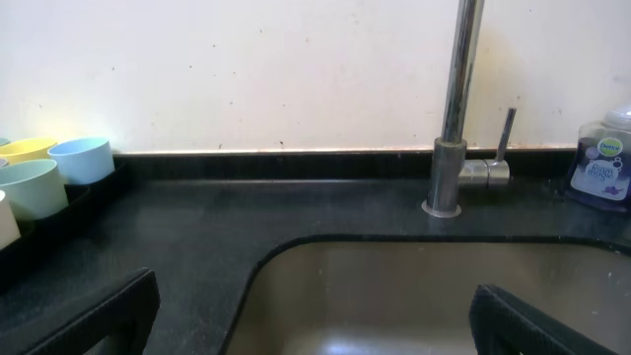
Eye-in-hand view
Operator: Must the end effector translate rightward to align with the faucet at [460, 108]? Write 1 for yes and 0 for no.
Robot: 1
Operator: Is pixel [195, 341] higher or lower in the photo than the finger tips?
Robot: Lower
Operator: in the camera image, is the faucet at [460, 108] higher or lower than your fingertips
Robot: Higher
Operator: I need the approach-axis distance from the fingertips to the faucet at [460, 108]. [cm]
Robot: Approx. 29.1 centimeters
